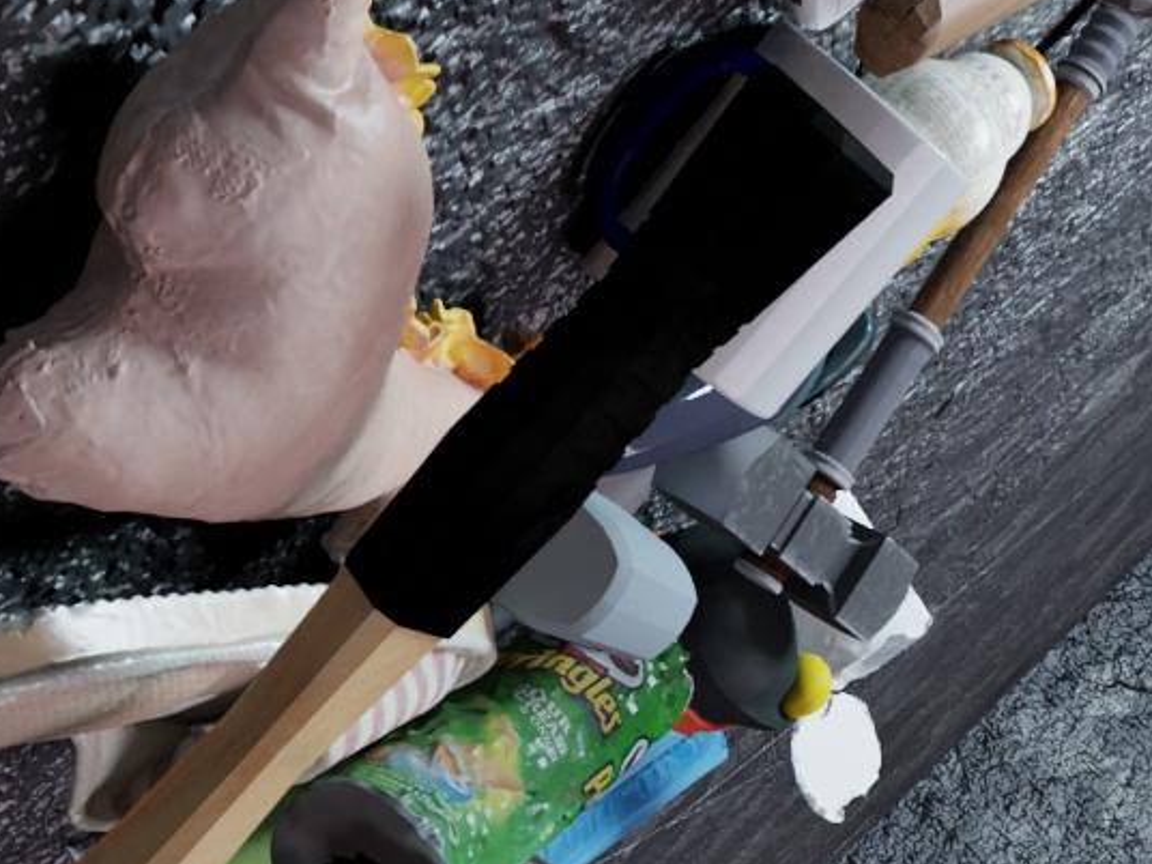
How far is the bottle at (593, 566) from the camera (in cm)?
70.8
